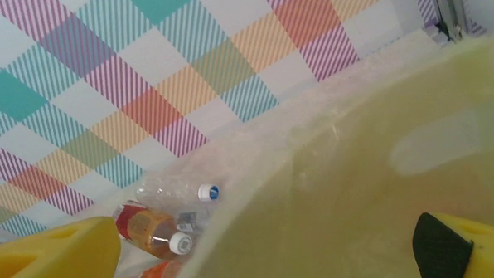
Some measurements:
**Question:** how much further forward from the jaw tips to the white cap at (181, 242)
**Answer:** About 28.2 cm, forward only.

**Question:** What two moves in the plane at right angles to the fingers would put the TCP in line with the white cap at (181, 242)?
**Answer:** Shift 12.4 cm left and 32.5 cm down.

